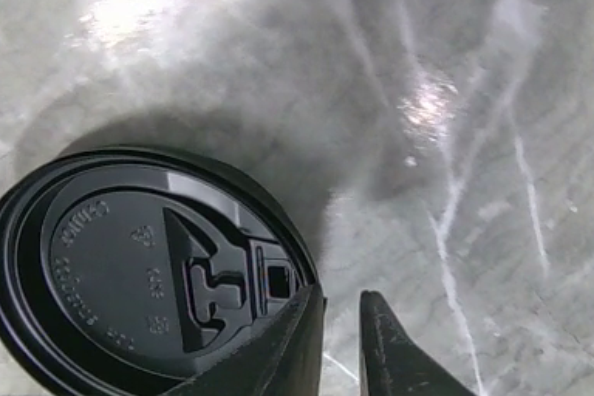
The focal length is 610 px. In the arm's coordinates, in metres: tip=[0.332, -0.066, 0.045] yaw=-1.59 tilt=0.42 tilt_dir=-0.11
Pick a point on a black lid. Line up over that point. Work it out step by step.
Black lid: pixel (126, 280)
Spot straight below the gripper: (341, 236)
Offset right in the image ~ -0.061 m
Offset up in the image ~ -0.006 m
Image right, in the arm's axes = (cos(yaw), sin(yaw)) = (cos(-1.59), sin(-1.59)) = (-0.019, -1.000)
Image up, in the arm's axes = (-sin(yaw), cos(yaw)) = (1.000, -0.019)
Move = offset right * image right + offset up * image up = -0.061 * (-0.019, -1.000) + (-0.006) * (1.000, -0.019) = (-0.005, 0.061) m
Target = tip + move = (0.332, -0.066) + (-0.005, 0.061) = (0.327, -0.005) m
Length of the move = sqrt((-0.005)**2 + 0.061**2) = 0.061 m
Lined up to begin with (within 0.02 m)? 0.061 >= 0.02, so no
